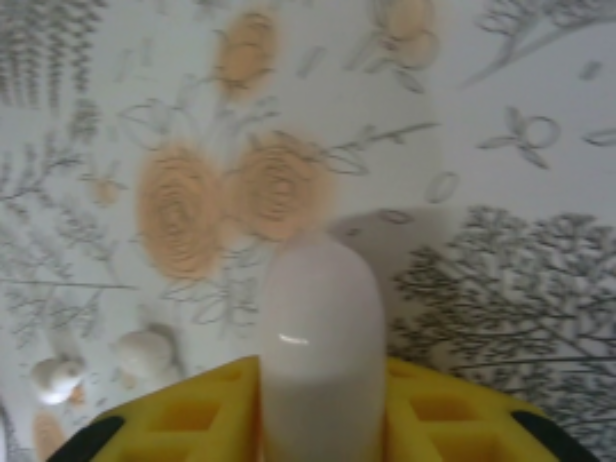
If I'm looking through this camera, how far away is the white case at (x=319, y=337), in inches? 2.7
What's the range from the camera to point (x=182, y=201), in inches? 4.9
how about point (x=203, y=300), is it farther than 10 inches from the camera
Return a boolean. false
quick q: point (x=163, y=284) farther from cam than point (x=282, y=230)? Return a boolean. true
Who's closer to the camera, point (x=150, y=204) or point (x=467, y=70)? point (x=467, y=70)
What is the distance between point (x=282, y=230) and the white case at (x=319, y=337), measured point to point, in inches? 1.7
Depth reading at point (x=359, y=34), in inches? 3.4
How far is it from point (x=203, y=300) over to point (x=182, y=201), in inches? 1.3
